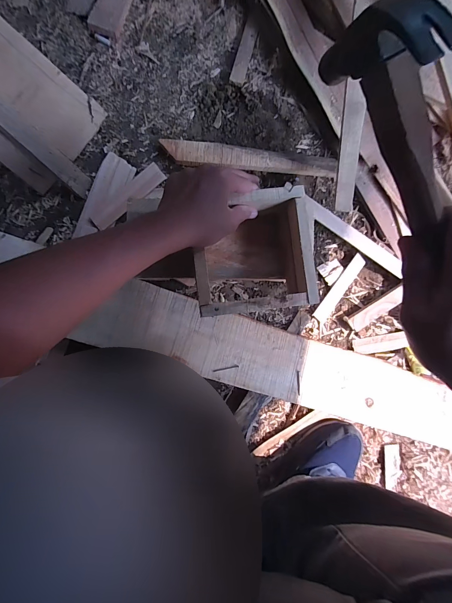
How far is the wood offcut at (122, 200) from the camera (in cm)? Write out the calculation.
Edges: (94, 226), (160, 170)
True size ≈ 15.3 cm
Apparent size = √((160 - 94)² + (226 - 170)²) = 87 px
Focal length ≈ 300 px
Depth = focal length · true size / apparent size = 300 · 15.3 / 87 = 52.8 cm
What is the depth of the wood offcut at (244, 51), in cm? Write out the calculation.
Edges: (253, 19), (235, 84)
True size ≈ 12.4 cm
Apparent size = √((253 - 235)² + (84 - 19)²) = 67 px
Depth = focal length · true size / apparent size = 300 · 12.4 / 67 = 55.5 cm
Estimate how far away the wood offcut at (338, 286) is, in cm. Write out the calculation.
Edges: (362, 257), (317, 321)
True size ≈ 15.1 cm
Apparent size = √((362 - 317)² + (321 - 257)²) = 78 px
Depth = focal length · true size / apparent size = 300 · 15.1 / 78 = 58.1 cm
